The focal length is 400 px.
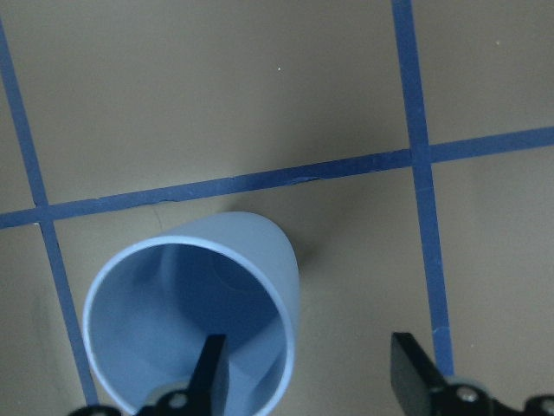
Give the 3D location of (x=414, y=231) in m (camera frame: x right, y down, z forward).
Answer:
(0.077, 0.013, 0.228)

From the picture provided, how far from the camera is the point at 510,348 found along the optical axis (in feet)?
0.762

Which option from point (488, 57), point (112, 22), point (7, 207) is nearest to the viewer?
point (488, 57)

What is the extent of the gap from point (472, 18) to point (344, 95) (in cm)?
7.3

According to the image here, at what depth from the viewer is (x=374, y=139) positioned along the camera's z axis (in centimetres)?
22.1

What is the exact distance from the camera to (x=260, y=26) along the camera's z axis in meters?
0.219

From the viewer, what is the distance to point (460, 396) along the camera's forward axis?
107 mm

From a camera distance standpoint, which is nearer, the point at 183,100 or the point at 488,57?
the point at 488,57

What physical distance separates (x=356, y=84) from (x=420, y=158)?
0.174ft

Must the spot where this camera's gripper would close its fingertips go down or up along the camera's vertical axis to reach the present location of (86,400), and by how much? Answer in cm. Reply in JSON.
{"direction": "down", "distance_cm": 7.8}

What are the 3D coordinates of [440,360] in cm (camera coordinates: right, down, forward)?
(9.7, 9.1, 24.0)

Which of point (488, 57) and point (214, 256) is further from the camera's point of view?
point (214, 256)

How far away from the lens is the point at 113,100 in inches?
9.37

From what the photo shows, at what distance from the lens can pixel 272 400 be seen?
14.2cm

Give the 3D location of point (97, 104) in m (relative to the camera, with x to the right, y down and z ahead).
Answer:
(-0.108, -0.063, 0.240)

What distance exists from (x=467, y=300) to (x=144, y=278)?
0.177 m

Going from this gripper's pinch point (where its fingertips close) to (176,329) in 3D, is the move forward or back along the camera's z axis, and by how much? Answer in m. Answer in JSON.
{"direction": "forward", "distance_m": 0.031}

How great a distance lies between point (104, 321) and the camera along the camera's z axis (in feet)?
0.505

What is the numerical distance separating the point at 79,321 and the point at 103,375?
0.141m

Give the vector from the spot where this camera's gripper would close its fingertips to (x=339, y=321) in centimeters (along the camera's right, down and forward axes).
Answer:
(2.5, 1.1, 8.3)

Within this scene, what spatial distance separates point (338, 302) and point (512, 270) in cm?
9.9

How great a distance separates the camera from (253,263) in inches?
5.35

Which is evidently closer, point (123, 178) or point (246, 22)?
point (246, 22)

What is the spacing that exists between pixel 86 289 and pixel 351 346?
0.175 metres

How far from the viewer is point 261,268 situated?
137 millimetres

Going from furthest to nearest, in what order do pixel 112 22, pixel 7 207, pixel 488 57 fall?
pixel 7 207 → pixel 112 22 → pixel 488 57

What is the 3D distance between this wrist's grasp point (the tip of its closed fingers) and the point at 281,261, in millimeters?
39
